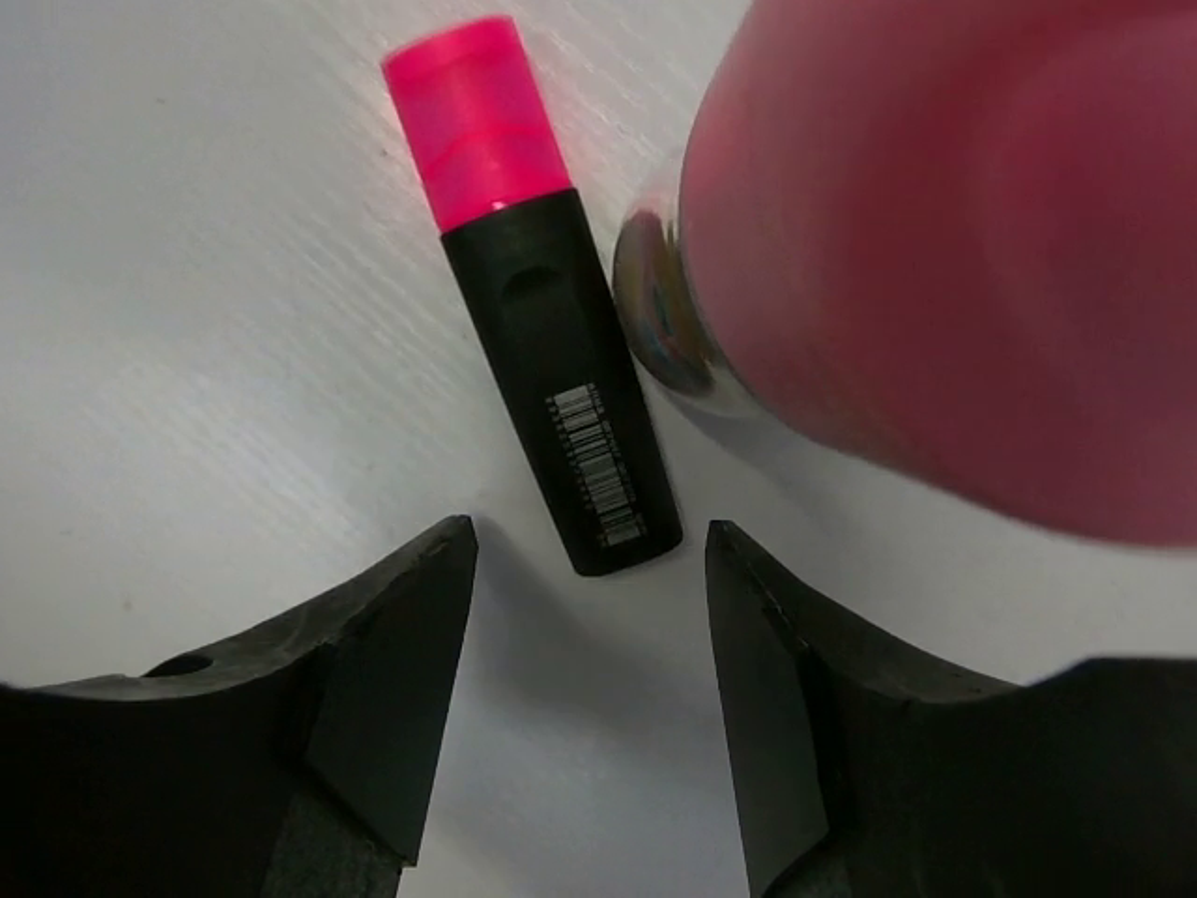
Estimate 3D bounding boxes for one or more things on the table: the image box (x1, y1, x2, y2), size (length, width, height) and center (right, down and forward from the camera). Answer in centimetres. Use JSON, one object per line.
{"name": "pink and black highlighter", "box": [382, 17, 683, 576], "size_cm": [10.3, 2.6, 1.7], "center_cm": [-1.0, -2.6, 14.1]}

